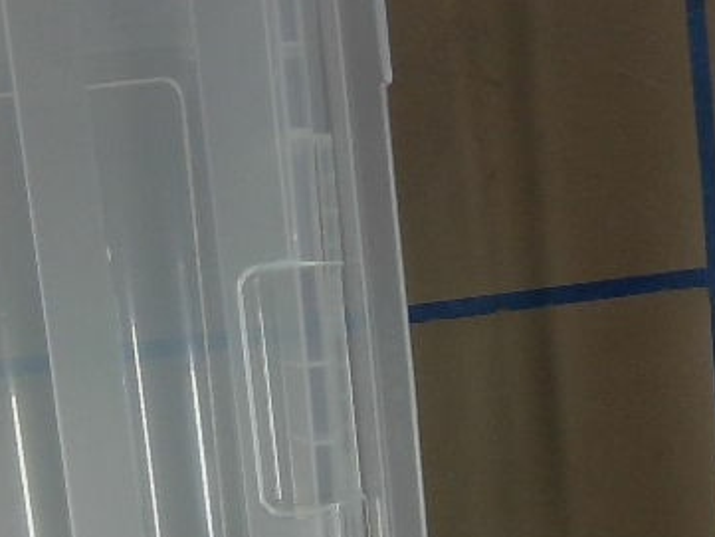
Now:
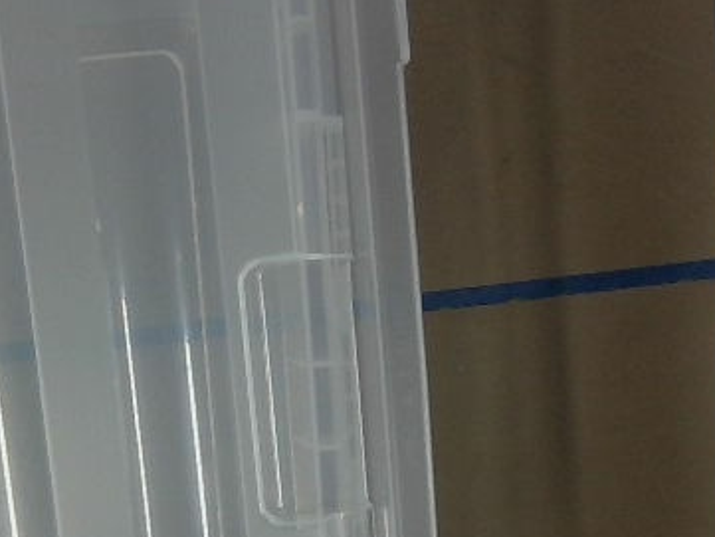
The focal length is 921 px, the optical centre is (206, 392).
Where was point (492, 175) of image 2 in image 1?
[478, 193]
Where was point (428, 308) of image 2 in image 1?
[417, 319]
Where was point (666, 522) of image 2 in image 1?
[655, 522]
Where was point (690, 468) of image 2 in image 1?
[676, 470]
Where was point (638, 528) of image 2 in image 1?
[628, 528]
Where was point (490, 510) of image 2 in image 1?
[485, 513]
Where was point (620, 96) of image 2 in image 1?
[599, 116]
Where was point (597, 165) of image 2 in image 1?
[578, 182]
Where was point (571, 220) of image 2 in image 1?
[555, 235]
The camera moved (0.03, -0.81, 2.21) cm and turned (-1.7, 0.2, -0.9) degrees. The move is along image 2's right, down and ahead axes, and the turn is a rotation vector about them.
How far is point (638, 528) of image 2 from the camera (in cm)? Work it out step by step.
In image 1: (628, 528)
Lens distortion: small
Without the rotation = (628, 528) rotated by (1.7, -0.2, 0.9) degrees = (620, 507)
Parallax in y = 507 − 528 = -21 px
Pixels from centre = 507 − 392 = 115 px
Depth = (focal length × move down − pixels from centre × move ahead) / parallax = (921 × (-0.81) − 115 × 2.21) / (-21) = (-746.01 − 254.15) / (-21) = -1000.16 / (-21) = 47.6 cm
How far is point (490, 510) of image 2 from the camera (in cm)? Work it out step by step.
In image 1: (485, 513)
Lens distortion: small
Without the rotation = (485, 513) rotated by (1.7, -0.2, 0.9) degrees = (479, 490)
Parallax in y = 490 − 510 = -20 px
Pixels from centre = 490 − 392 = 98 px
Depth = (focal length × move down − pixels from centre × move ahead) / parallax = (921 × (-0.81) − 98 × 2.21) / (-20) = (-746.01 − 216.58) / (-20) = -962.59 / (-20) = 48.1 cm
